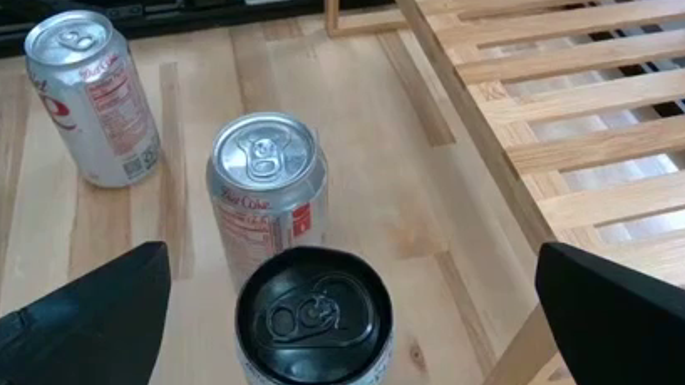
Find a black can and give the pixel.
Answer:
(319,342)

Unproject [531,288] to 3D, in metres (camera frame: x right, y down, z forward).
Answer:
(0.126, 0.064, 0.373)

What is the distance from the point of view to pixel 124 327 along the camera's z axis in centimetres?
8.4

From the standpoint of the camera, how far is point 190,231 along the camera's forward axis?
392 mm

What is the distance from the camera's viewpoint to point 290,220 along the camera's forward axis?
0.280 m

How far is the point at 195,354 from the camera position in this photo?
0.337 metres

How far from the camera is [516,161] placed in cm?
22.0

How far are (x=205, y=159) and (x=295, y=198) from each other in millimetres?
185

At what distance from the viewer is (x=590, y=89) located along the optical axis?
246 mm

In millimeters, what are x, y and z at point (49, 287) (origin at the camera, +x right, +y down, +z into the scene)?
(-198, 64, 361)

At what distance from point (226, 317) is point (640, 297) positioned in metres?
0.303

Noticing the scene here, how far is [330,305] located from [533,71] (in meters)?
0.146

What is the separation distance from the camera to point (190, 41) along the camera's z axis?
52.8 cm

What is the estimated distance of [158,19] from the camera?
0.521m

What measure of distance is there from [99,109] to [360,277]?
0.778ft

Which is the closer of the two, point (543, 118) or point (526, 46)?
point (543, 118)

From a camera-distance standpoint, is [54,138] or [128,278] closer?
[128,278]

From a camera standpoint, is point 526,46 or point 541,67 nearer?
point 541,67
